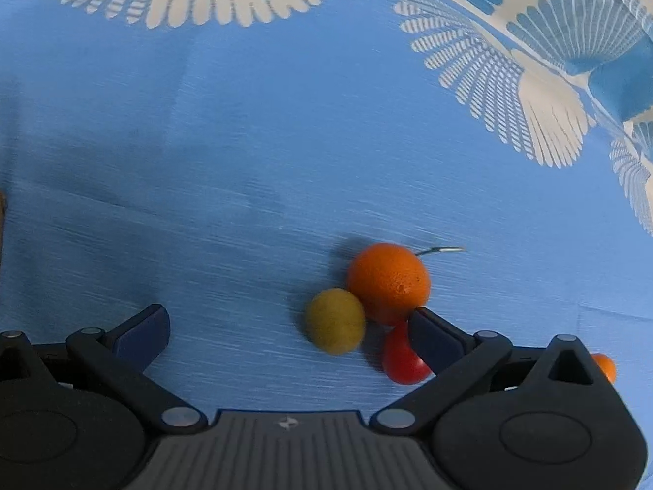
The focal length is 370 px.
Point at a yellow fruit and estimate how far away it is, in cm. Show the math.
Location: (335, 313)
Edge pixels: (305, 321), (365, 321)
Apparent size = 365 - 305 = 60 px
Actual size ~ 2.6 cm
Distance = focal length * actual size / apparent size = 370 * 2.6 / 60 = 16.0 cm
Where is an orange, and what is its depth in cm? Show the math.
Location: (389, 280)
Edge pixels: (361, 301), (420, 260)
Apparent size = sqrt((420 - 361)**2 + (301 - 260)**2) = 72 px
Actual size ~ 3.2 cm
Distance = focal length * actual size / apparent size = 370 * 3.2 / 72 = 16.4 cm
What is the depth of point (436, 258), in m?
0.188
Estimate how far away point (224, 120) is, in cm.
17.7
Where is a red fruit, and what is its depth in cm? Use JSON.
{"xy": [403, 367], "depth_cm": 14.6}
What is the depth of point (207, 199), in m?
0.164
